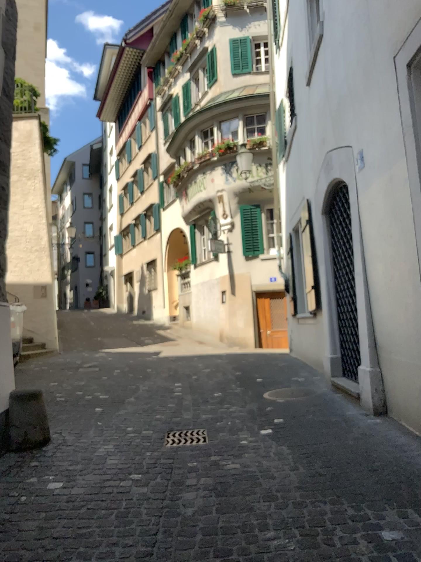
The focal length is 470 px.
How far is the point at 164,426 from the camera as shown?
14.7 feet

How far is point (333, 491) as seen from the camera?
2805 millimetres

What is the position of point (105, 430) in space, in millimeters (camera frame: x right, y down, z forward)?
(-985, 1399, 4391)

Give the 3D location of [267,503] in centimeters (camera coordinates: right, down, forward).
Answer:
(32, 129, 274)

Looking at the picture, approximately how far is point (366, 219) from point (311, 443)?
203 centimetres

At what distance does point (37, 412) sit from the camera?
4.07 m

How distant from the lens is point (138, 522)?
2.60 m

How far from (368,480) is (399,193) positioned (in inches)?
80.3

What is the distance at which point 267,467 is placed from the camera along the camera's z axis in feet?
10.8

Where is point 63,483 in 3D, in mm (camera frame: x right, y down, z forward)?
(-991, 1364, 3174)

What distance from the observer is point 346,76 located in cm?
471

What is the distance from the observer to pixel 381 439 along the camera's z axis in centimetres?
368

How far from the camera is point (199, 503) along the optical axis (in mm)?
2795

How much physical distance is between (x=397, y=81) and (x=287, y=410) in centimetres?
315

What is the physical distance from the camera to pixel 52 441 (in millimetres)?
4078
